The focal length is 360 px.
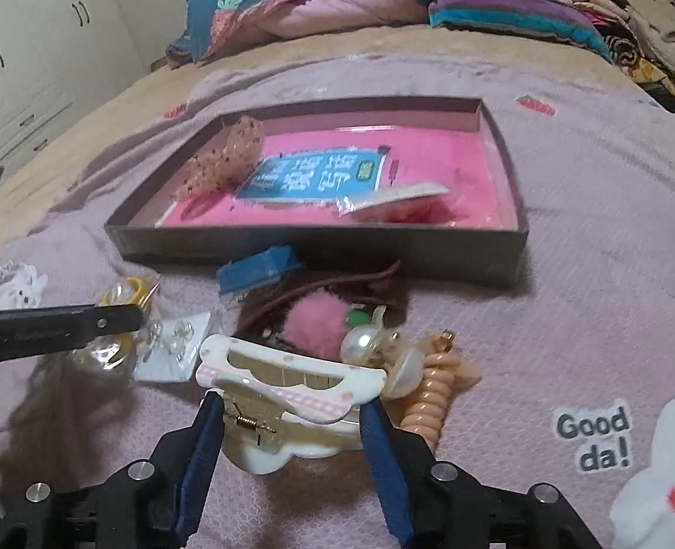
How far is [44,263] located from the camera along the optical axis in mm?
313

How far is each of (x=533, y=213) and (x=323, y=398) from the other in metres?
0.216

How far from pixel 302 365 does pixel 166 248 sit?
17.4 centimetres

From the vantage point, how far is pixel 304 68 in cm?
60.1

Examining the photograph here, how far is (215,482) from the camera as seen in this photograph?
0.141 metres

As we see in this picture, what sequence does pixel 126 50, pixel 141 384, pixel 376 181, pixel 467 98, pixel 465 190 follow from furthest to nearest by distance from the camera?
pixel 126 50 → pixel 467 98 → pixel 376 181 → pixel 465 190 → pixel 141 384

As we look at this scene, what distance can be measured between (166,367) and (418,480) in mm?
152

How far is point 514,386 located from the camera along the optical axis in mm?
154

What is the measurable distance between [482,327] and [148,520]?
0.175 meters

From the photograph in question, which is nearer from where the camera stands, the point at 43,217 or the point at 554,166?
the point at 554,166

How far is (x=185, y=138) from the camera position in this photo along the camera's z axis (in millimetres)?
443

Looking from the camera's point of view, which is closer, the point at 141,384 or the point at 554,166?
the point at 141,384

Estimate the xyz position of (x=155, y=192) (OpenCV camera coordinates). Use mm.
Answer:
(-172, -83, 309)

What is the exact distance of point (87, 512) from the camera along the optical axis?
5.0 centimetres

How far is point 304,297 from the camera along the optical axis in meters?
0.180

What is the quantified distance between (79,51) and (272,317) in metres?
2.821

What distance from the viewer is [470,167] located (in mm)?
291

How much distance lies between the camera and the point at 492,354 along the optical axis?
0.169 m

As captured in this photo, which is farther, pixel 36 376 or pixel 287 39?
pixel 287 39

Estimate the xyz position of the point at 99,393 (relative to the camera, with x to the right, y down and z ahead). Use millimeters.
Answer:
(-150, 73, 182)

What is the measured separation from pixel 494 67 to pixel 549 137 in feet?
1.035

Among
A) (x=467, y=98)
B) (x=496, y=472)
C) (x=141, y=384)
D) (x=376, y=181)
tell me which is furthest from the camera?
(x=467, y=98)

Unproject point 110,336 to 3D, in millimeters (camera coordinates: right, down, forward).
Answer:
(-152, 39, 205)
